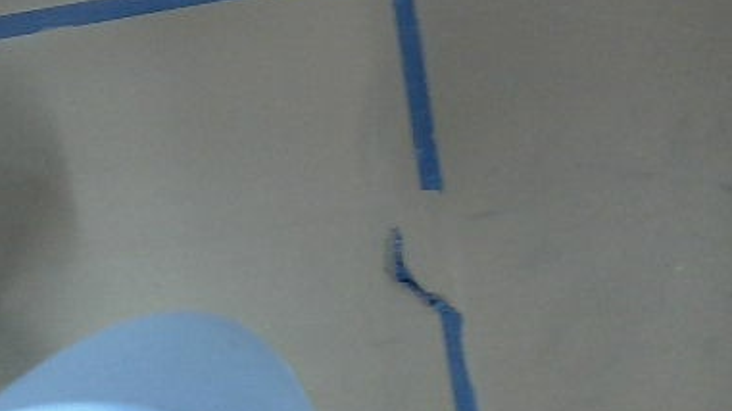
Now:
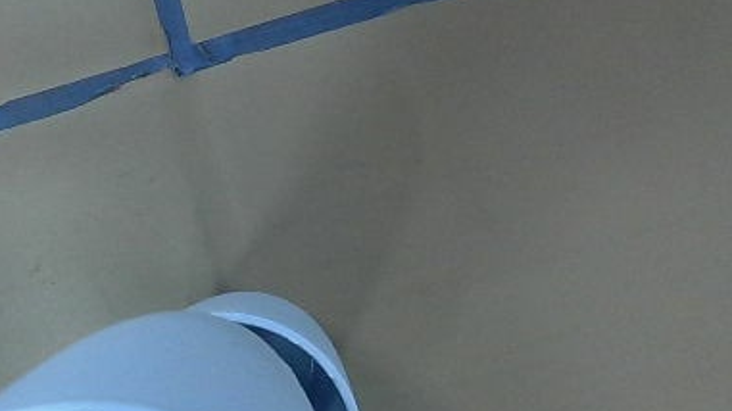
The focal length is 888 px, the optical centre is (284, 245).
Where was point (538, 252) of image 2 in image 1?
[149, 243]
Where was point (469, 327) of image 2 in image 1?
[89, 299]
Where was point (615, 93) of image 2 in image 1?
[219, 119]
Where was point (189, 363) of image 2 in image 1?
moved
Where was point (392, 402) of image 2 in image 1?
[23, 354]
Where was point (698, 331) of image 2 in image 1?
[272, 322]
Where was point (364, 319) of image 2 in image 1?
[4, 283]
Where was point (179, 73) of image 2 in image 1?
out of view
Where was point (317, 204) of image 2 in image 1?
out of view
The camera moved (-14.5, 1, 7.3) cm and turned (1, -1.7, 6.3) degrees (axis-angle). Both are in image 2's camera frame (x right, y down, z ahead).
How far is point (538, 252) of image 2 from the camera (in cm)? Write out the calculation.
Same point in image 1: (149, 243)
Lens distortion: small
With the camera's turn undone = (149, 243) rotated by (-1, 1.7, -6.3) degrees = (177, 272)
Parallax in x = 177 - 538 = -361 px
Pixels from centre = 177 - 284 = -107 px
Depth = (focal length × move right - pixels from centre × move ahead) / parallax = (888 × (-14.5) - (-107) × 7.3) / (-361) = (-12876 - (-781.1)) / (-361) = -12094.9 / (-361) = 33.5 cm
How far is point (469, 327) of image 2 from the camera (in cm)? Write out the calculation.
Same point in image 1: (89, 299)
Lens distortion: small
With the camera's turn undone = (89, 299) rotated by (-1, 1.7, -6.3) degrees = (124, 334)
Parallax in x = 124 - 469 = -345 px
Pixels from centre = 124 - 284 = -160 px
Depth = (focal length × move right - pixels from centre × move ahead) / parallax = (888 × (-14.5) - (-160) × 7.3) / (-345) = (-12876 - (-1168)) / (-345) = -11708 / (-345) = 33.9 cm
